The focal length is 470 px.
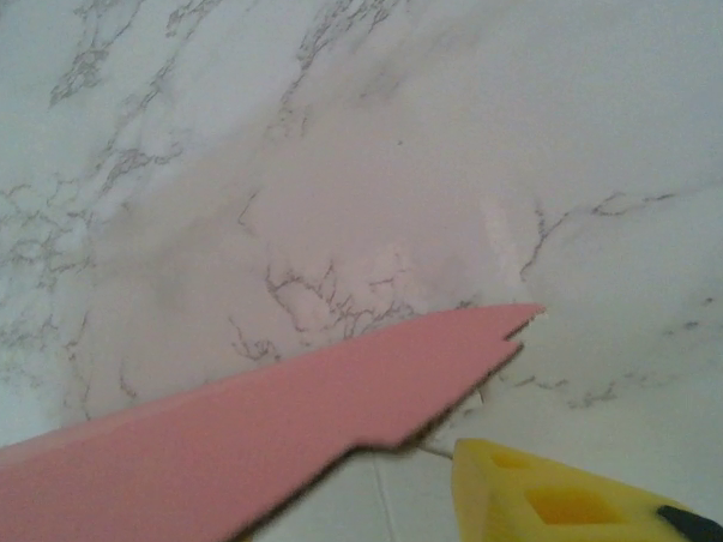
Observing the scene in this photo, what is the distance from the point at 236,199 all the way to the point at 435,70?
8.7 cm

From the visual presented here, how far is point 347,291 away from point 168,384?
98mm

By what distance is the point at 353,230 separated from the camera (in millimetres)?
149

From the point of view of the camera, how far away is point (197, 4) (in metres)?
0.204

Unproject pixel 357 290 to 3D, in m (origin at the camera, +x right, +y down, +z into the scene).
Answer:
(-0.001, 0.006, 0.146)

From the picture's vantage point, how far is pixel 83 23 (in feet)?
0.864

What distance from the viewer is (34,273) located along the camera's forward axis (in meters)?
0.273

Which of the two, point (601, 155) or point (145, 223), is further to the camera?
point (145, 223)

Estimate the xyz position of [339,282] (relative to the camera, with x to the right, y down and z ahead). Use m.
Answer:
(-0.007, 0.004, 0.150)

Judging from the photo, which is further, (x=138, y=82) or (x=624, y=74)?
(x=138, y=82)

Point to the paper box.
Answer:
(246, 449)

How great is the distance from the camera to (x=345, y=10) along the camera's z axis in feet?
0.518

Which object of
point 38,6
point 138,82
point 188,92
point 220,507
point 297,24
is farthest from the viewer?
point 38,6

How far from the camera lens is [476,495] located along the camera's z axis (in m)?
0.077

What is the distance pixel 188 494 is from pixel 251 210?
0.121 m

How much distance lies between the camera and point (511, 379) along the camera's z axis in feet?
0.387

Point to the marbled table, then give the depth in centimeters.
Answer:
(330, 131), 15.7 centimeters

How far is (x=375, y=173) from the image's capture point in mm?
146

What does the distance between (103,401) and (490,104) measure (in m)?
0.211
